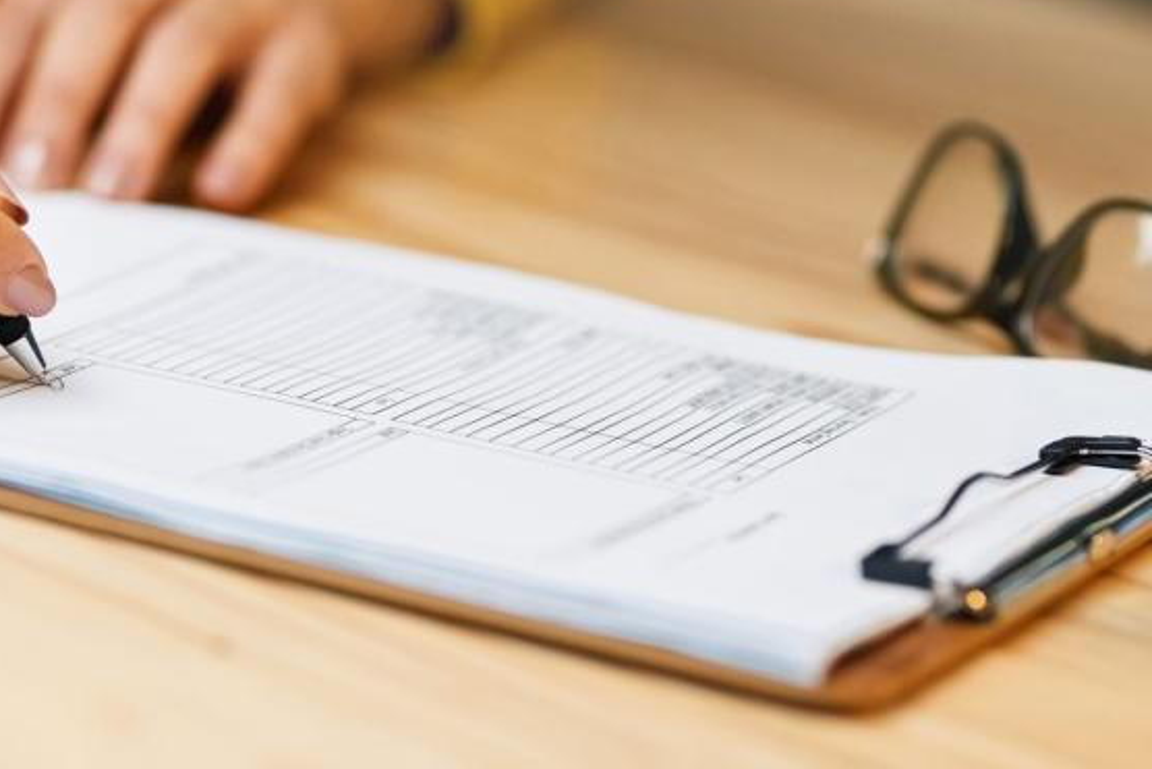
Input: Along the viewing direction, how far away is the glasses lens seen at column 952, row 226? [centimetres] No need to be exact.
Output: 72
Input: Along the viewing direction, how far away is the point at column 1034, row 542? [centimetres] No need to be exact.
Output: 53
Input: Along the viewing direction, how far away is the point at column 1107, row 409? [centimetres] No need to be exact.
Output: 58
